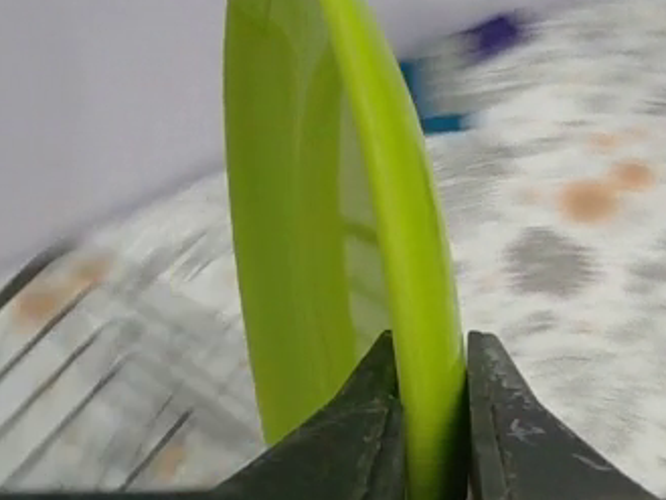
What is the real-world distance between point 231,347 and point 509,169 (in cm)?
23.3

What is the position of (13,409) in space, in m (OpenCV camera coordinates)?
(-0.204, 0.103, 0.597)

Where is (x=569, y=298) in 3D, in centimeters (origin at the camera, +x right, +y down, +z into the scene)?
(15.5, 3.2, 55.2)

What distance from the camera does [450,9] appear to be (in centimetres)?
67.7

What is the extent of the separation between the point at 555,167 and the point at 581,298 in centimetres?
11.5

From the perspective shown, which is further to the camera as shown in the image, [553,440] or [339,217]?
[339,217]

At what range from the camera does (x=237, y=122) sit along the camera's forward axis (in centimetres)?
23.6

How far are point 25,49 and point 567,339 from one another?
0.372 m

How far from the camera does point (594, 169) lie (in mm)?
609

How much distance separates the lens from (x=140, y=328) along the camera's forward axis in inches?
24.18

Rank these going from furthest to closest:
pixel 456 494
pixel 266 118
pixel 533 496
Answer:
1. pixel 266 118
2. pixel 456 494
3. pixel 533 496

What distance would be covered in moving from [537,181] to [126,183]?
296 millimetres

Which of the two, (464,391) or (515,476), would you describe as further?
(464,391)

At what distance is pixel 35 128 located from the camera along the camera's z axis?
23.06 inches

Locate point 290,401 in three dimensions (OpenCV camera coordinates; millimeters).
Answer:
(-10, 41, 239)

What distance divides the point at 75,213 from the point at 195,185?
0.287 ft

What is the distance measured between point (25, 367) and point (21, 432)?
4.9 cm

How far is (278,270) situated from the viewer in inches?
9.39

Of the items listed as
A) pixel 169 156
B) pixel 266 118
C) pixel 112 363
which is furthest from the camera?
pixel 169 156

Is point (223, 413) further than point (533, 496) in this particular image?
Yes

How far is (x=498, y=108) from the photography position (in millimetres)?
663

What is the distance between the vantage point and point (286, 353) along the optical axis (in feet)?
0.785

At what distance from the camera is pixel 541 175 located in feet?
2.022
